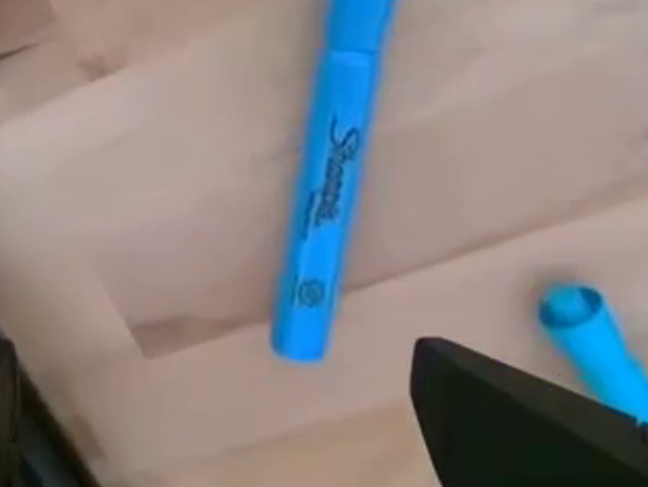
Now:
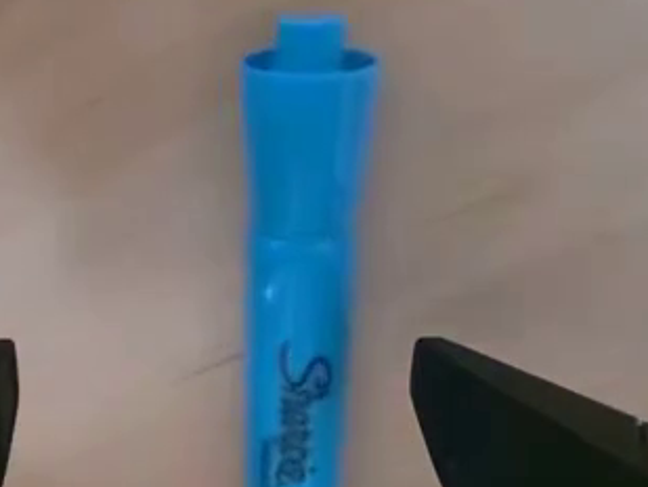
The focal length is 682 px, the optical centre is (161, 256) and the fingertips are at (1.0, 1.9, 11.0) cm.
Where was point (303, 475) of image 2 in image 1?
[333, 214]
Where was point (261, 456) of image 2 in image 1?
[307, 202]
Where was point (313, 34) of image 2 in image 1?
out of view
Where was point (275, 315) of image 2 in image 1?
[330, 102]
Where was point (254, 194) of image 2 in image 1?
[322, 30]
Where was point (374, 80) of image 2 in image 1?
out of view
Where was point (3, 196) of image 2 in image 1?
[160, 27]
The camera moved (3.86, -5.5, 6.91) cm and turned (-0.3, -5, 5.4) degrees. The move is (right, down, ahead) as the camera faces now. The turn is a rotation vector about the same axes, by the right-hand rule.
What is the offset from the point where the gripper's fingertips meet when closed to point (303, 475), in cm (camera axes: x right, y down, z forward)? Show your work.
Same point in image 1: (333, 214)
Lens distortion: small
Without the rotation = (333, 214) rotated by (0.3, 5, -5.4) degrees = (393, 190)
Parallax in y = 190 - 475 = -285 px
Pixels from centre = 190 - 256 = -66 px
Depth = (focal length * move down - pixels from centre * move ahead) / parallax = (682 * (-5.5) - (-66) * 6.91) / (-285) = (-3751 - (-456.06)) / (-285) = -3294.94 / (-285) = 11.6 cm
Right of the camera = (x - centre x) * depth / focal length = (303 - 161) * 11.6 / 682 = 2.4 cm
Down from the camera = (y - centre y) * depth / focal length = (475 - 256) * 11.6 / 682 = 3.7 cm
From the fingertips = (right, down, depth) - fingertips = (2.4, 3.7, 11.6) - (1.0, 1.9, 11.0) = (1.4, 1.8, 0.6) cm
Is that point where the fingertips would close? no
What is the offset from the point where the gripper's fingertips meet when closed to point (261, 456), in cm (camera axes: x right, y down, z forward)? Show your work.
Same point in image 1: (307, 202)
Lens distortion: small
Without the rotation = (307, 202) rotated by (0.3, 5, -5.4) degrees = (364, 180)
Parallax in y = 180 - 456 = -276 px
Pixels from centre = 180 - 256 = -76 px
Depth = (focal length * move down - pixels from centre * move ahead) / parallax = (682 * (-5.5) - (-76) * 6.91) / (-276) = (-3751 - (-525.16)) / (-276) = -3225.84 / (-276) = 11.7 cm
Right of the camera = (x - centre x) * depth / focal length = (261 - 161) * 11.7 / 682 = 1.7 cm
Down from the camera = (y - centre y) * depth / focal length = (456 - 256) * 11.7 / 682 = 3.4 cm
From the fingertips = (right, down, depth) - fingertips = (1.7, 3.4, 11.7) - (1.0, 1.9, 11.0) = (0.7, 1.5, 0.7) cm
Is that point where the fingertips would close? maybe
